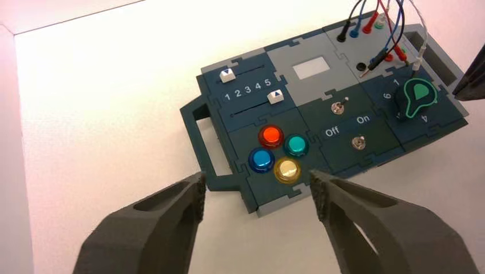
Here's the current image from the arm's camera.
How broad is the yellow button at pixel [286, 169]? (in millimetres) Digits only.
33
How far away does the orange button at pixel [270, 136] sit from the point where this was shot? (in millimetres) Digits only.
308
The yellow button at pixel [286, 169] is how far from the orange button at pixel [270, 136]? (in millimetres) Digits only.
45
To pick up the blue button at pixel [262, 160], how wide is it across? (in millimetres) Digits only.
31
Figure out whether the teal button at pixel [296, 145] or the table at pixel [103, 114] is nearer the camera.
teal button
